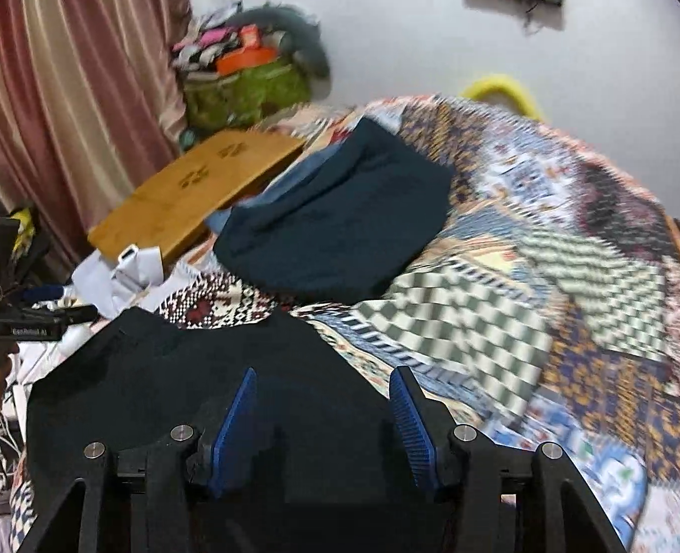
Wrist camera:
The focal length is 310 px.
distance from camera to the bed located at (x=475, y=325)? Use a full sentence.
The distance from the camera to the bed located at (x=475, y=325) is 240 millimeters.
Point (x=85, y=321) vs point (x=154, y=252): is the first one farther from the camera? Answer yes or no.
no
Compute the depth difference, point (x=455, y=145) minus point (x=425, y=202). Use a full sentence.
With point (x=425, y=202) set to zero depth, point (x=455, y=145) sits at 100 millimeters.
